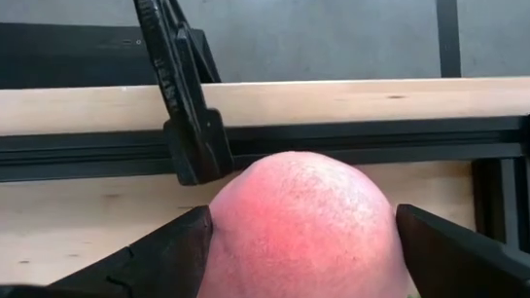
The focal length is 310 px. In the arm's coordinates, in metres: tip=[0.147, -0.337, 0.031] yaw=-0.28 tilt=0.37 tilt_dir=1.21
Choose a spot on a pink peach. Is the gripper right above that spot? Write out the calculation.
Pink peach: pixel (302, 246)
Spot straight below the gripper: (308, 217)
Error right in the image ≈ -0.004 m
Error up in the image ≈ -0.005 m
Image right, in the arm's axes = (cos(yaw), sin(yaw)) = (cos(-0.28), sin(-0.28)) = (0.961, -0.276)
Image up, in the arm's axes = (-sin(yaw), cos(yaw)) = (0.276, 0.961)
Move = error right × image right + error up × image up = -0.004 × (0.961, -0.276) + (-0.005) × (0.276, 0.961) = (-0.005, -0.004) m
Goal = tip + move = (0.147, -0.337) + (-0.005, -0.004) = (0.142, -0.341) m
Length of the move = √((-0.005)² + (-0.004)²) = 0.006 m
Lined up (within 0.02 m)? 0.006 < 0.02, so yes
